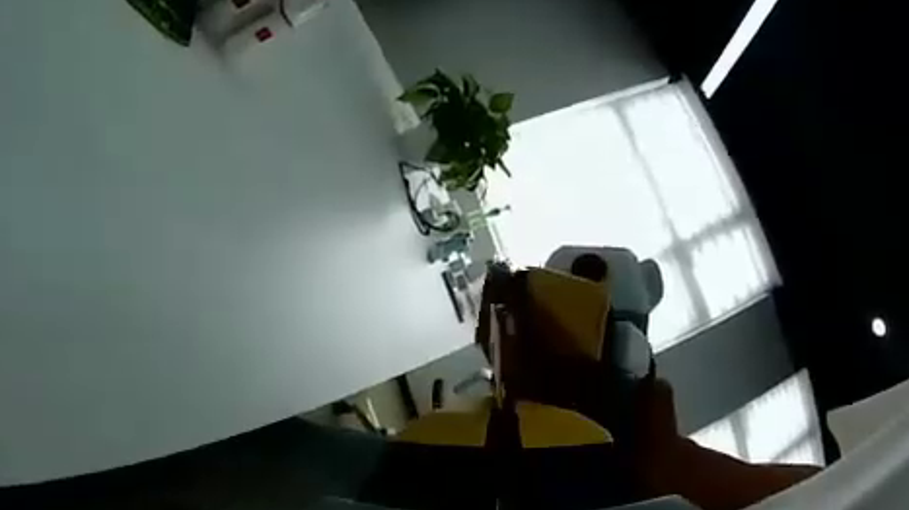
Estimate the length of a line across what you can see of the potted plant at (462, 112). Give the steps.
True size ≈ 31.5 cm
Endpoints: (447, 75), (486, 168)
Size in pixels = √((486 - 447)² + (168 - 75)²) = 101 px
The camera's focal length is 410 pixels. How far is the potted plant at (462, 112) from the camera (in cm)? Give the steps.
Depth = focal length × true size / size in pixels = 410 × 31.5 / 101 = 127.9 cm
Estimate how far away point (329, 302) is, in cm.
41.8
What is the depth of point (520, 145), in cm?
275.0
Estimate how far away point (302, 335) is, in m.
0.335
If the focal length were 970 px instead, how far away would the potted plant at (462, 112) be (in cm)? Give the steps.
Depth = focal length × true size / size in pixels = 970 × 31.5 / 101 = 302.5 cm
